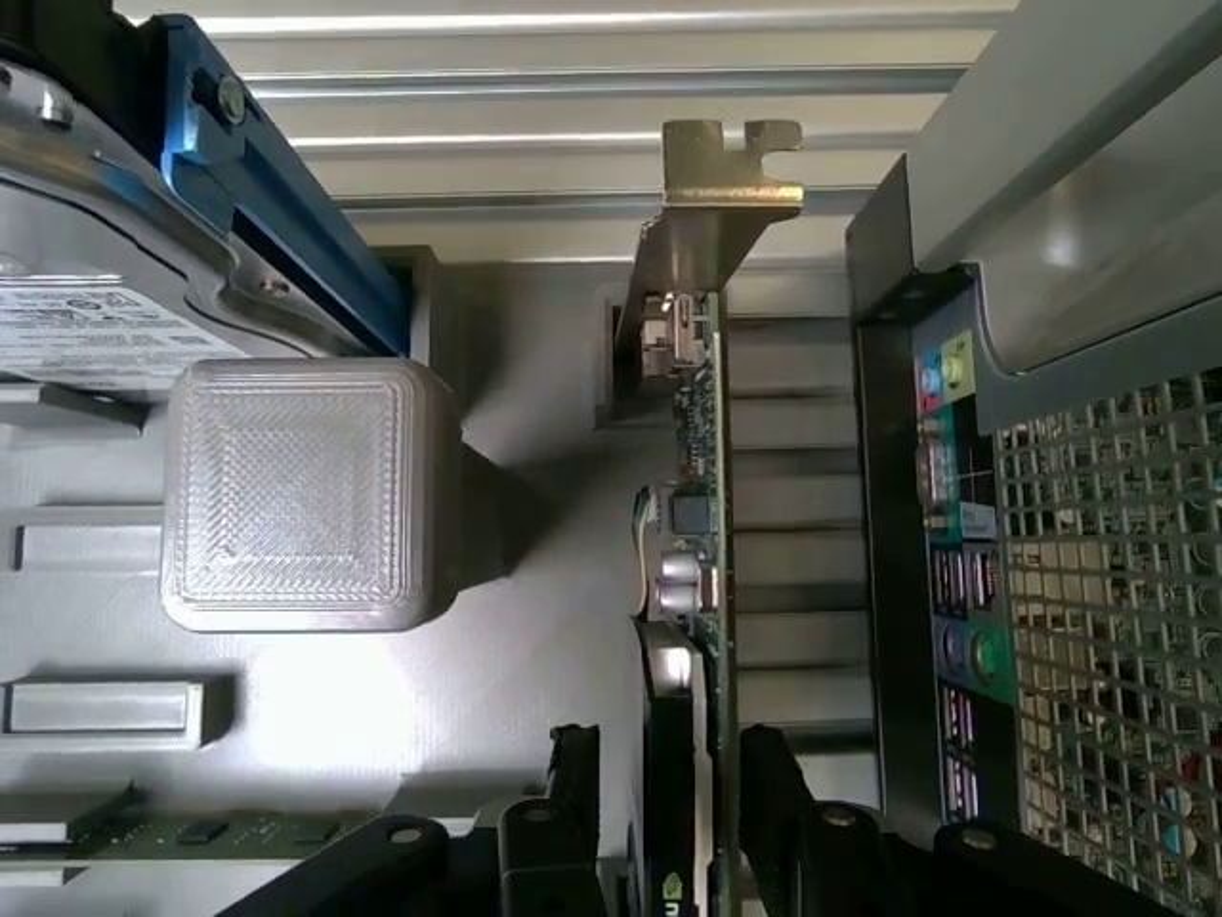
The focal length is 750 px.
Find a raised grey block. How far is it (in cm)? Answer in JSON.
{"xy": [296, 497], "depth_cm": 7.6}
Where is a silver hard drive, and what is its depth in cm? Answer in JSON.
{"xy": [105, 323], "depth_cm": 13.9}
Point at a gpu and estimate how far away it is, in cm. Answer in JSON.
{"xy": [690, 554], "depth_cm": 14.4}
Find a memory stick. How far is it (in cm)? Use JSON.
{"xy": [174, 835], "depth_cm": 19.1}
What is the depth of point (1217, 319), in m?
0.10
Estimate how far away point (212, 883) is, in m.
0.20
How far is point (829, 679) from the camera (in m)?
0.21
